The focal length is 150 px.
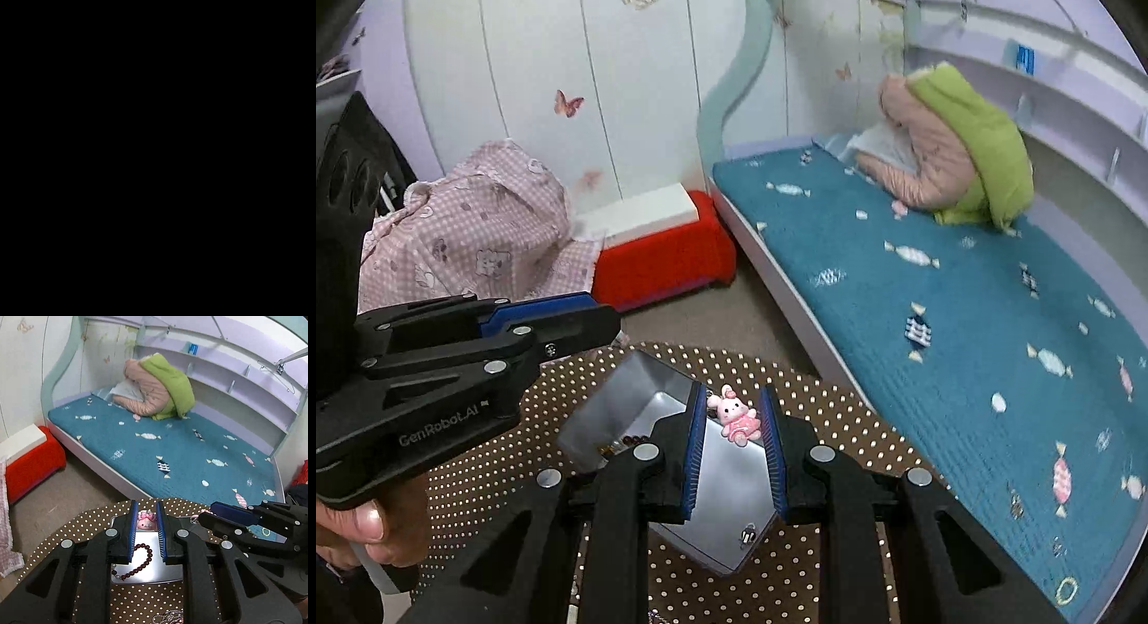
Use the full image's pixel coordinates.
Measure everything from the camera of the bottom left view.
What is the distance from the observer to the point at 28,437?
2.437 feet

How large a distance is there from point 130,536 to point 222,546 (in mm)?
52

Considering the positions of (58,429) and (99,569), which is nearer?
(99,569)

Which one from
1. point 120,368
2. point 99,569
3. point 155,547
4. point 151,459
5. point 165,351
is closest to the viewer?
point 99,569

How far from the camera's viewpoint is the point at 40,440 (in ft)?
2.519

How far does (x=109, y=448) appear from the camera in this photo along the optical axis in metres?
0.796

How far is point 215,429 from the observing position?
132.4 cm

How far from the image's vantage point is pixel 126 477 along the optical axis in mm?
710

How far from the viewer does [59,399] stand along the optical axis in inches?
38.24

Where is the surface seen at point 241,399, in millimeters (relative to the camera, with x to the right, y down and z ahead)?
(861, -673, 1096)

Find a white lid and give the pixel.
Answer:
[22, 440]

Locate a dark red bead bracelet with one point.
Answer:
[139, 562]

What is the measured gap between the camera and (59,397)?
96.4cm

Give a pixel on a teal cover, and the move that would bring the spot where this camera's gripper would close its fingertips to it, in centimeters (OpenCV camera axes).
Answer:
(170, 449), offset (11.2, -16.6, 78.2)

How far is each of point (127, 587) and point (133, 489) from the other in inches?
21.70

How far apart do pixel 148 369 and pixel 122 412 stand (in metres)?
0.427

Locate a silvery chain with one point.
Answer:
[168, 617]

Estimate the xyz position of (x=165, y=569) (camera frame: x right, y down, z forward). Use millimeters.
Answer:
(22, 165, 201)

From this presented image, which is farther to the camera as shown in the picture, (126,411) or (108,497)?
(126,411)

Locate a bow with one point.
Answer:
[144, 514]

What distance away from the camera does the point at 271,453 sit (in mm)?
1203

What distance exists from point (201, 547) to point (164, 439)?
93.8cm

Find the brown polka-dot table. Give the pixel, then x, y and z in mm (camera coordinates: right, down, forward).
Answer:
[89,524], at (-113, 98, 228)
